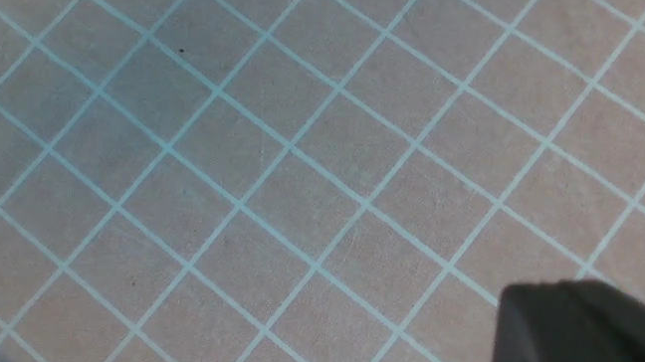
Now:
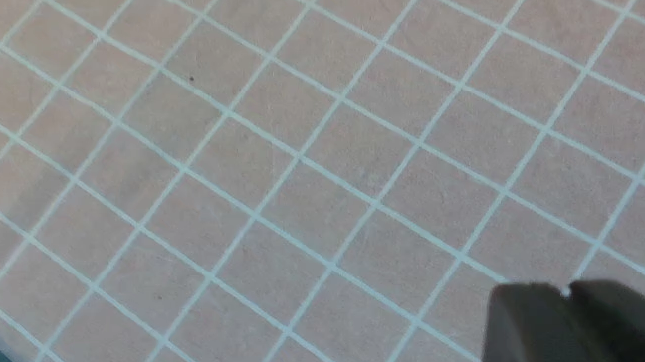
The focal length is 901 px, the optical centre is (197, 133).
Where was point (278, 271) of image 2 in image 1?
[259, 267]
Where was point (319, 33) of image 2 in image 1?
[320, 14]
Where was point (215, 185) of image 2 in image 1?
[199, 169]
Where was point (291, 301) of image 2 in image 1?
[271, 300]
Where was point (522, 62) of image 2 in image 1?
[528, 67]
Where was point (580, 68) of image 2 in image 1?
[587, 80]
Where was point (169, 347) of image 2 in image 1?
[141, 337]
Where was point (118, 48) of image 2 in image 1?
[103, 8]
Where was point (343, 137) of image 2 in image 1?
[337, 130]
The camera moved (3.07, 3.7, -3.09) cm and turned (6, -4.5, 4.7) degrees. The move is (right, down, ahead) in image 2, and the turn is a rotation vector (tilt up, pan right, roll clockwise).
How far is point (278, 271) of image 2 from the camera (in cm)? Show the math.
Same point in image 1: (259, 267)
Lens distortion: small
Corrected for the turn = (259, 267) rotated by (-6, 4.5, -4.7) degrees = (348, 358)
Parallax in y = 358 − 271 = 87 px
Pixels from centre = 358 − 133 = 225 px
Depth = (focal length × move down − pixels from centre × move ahead) ÷ parallax = (901 × 3.7 − 225 × (-3.09)) ÷ 87 = (3333.7 − (-695.25)) ÷ 87 = 4028.95 ÷ 87 = 46.3 cm
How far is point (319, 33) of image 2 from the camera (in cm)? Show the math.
Same point in image 1: (320, 14)
Lens distortion: small
Corrected for the turn = (320, 14) rotated by (-6, 4.5, -4.7) degrees = (385, 95)
Parallax in x = 385 − 319 = 66 px
Pixels from centre = 385 − 197 = 188 px
Depth = (focal length × move right − pixels from centre × move ahead) ÷ parallax = (901 × 3.07 − 188 × (-3.09)) ÷ 66 = (2766.07 − (-580.92)) ÷ 66 = 3346.99 ÷ 66 = 50.7 cm
